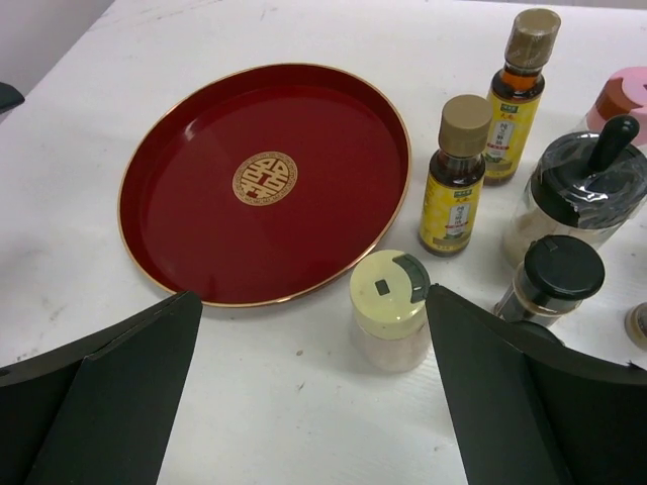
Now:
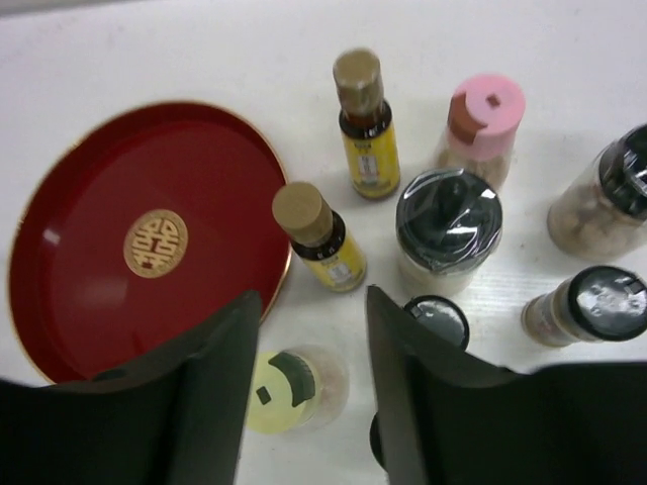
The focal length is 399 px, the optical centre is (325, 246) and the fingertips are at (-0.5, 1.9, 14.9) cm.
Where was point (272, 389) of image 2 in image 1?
[392, 284]
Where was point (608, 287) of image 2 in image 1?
out of view
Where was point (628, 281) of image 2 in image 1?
out of view
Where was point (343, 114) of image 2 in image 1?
[500, 72]
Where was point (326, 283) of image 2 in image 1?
[432, 235]
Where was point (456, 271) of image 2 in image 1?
[590, 226]
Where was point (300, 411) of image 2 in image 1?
[414, 310]
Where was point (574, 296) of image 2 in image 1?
out of view
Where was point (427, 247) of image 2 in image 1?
[570, 191]
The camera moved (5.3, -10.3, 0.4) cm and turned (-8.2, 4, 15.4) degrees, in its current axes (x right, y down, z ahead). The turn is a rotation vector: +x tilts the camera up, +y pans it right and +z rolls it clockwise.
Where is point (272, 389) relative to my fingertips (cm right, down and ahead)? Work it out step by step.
Same point in image 1: (392, 284)
Lens distortion: small
With the camera's turn undone = (392, 284) rotated by (8.2, -4, -15.4) degrees = (364, 212)
Shift in y = 212 − 389 = -177 px
Pixels from centre = 212 − 246 = -34 px
Depth = (focal length × move down − pixels from centre × move ahead) ÷ shift = (399 × (-10.3) − (-34) × 0.4) ÷ (-177) = (-4109.7 − (-13.6)) ÷ (-177) = -4096.1 ÷ (-177) = 23.1 cm
Right of the camera = (x − centre x) × depth ÷ focal length = (272 − 325) × 23.1 ÷ 399 = -3.1 cm
Down from the camera = (y − centre y) × depth ÷ focal length = (389 − 246) × 23.1 ÷ 399 = 8.3 cm
From the fingertips = (right, down, depth) − fingertips = (-3.1, 8.3, 23.1) − (-0.5, 1.9, 14.9) = (-2.6, 6.4, 8.2) cm
Between the fingers? no
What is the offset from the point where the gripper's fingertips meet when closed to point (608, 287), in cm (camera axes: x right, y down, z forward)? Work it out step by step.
Same point in image 1: out of view, so can't triangulate
Depth by eye ≈ 21.2 cm
Right of the camera ≈ 15.3 cm
Down from the camera ≈ 2.2 cm
From the fingertips = (right, down, depth) − fingertips = (15.3, 2.2, 21.2) − (-0.5, 1.9, 14.9) = (15.8, 0.3, 6.3) cm
Between the fingers? no
